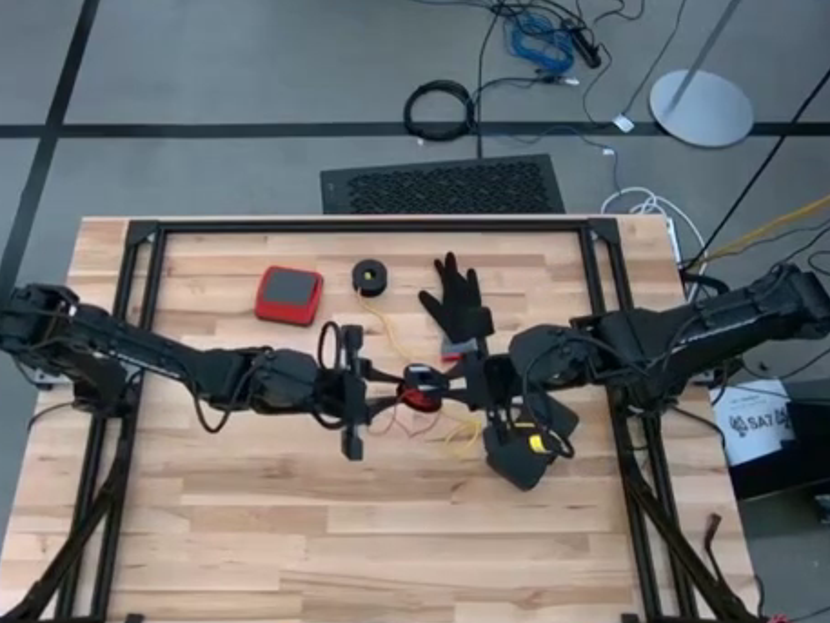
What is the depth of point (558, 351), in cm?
61.4
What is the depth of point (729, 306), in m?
0.657
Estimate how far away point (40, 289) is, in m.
0.697
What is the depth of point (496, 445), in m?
0.709
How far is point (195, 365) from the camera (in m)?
0.728
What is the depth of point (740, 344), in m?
0.772
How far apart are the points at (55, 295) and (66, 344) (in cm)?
7.7
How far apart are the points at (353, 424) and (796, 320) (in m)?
0.548
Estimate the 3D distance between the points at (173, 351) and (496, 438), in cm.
41.3
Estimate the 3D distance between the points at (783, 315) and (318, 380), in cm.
54.9
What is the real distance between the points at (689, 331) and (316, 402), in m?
0.454
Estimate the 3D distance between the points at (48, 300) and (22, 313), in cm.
3.1
